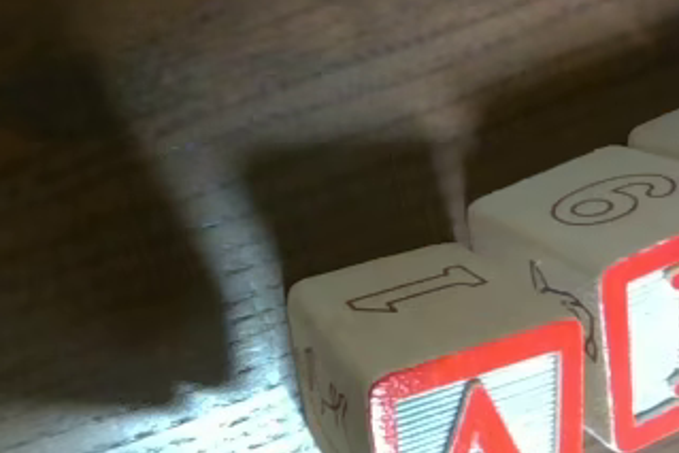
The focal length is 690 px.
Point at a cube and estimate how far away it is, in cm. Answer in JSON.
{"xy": [439, 368], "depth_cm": 8.1}
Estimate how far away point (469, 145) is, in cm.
10.6
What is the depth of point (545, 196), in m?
0.103
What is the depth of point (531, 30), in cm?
10.2
